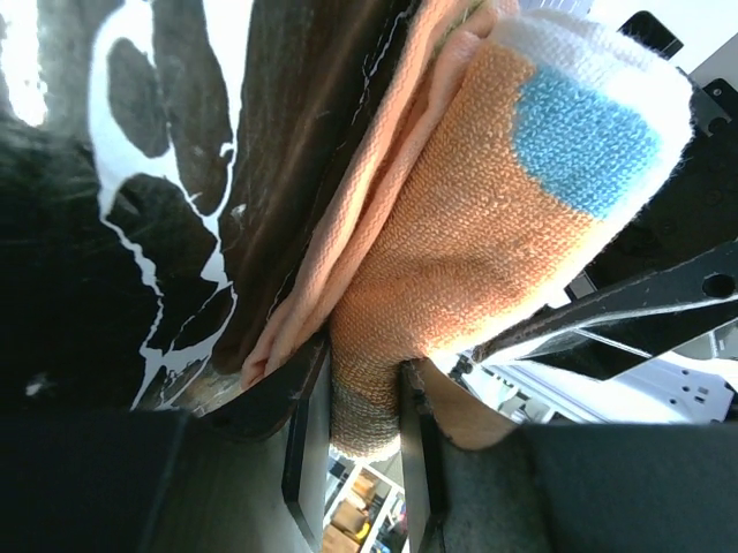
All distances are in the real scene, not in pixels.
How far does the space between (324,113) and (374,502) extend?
3320mm

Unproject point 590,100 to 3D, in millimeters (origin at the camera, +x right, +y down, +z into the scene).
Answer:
(42, -34, 85)

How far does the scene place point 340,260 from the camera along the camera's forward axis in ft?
0.388

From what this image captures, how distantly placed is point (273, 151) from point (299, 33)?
0.064 ft

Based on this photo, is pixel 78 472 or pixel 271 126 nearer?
pixel 78 472

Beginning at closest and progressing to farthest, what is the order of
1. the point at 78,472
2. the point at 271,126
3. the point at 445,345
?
the point at 78,472 < the point at 271,126 < the point at 445,345

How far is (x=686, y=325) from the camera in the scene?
0.167m

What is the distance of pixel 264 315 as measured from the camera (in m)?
0.118

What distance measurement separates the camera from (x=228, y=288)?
0.299ft

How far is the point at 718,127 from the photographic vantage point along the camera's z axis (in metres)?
0.167

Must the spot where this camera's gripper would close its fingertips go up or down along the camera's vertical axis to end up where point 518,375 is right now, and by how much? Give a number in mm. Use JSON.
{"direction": "down", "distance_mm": 169}

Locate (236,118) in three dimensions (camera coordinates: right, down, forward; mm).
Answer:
(-19, -24, 65)

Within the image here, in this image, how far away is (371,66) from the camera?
95 mm

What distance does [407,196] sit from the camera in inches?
4.30

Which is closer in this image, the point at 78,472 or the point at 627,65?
the point at 78,472

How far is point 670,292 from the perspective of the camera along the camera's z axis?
146mm

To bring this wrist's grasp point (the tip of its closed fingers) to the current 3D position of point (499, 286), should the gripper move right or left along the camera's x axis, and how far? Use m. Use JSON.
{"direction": "right", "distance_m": 0.032}

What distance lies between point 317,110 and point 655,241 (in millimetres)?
163

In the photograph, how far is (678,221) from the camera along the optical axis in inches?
6.88

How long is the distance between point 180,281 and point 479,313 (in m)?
0.069

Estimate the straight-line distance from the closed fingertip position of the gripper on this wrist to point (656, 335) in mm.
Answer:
115

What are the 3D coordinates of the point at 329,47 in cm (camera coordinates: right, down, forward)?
(-0.7, -4.0, 7.6)

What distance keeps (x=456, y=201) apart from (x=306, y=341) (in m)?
0.056

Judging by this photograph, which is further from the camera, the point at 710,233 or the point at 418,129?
the point at 710,233

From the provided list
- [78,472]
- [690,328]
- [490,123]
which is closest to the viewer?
[78,472]

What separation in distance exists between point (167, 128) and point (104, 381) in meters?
0.041

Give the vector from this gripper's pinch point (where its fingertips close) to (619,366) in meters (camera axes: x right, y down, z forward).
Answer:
(0.106, 0.017, 0.038)
